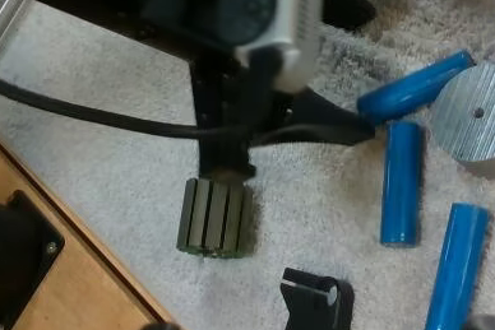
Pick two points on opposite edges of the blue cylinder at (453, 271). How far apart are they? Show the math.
True span ≈ 1.8 cm
Opposite edges: (437, 268), (476, 276)
Span in the image = √((476 - 437)² + (276 - 268)²) = 40 px
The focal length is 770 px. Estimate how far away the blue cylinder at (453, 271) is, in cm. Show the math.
Depth = focal length · true span / span in the image = 770 · 1.8 / 40 = 34.6 cm
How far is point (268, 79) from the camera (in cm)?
26.6
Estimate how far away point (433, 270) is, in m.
0.380
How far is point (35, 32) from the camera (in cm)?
65.3
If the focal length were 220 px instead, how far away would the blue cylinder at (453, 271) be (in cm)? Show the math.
Depth = focal length · true span / span in the image = 220 · 1.8 / 40 = 9.9 cm
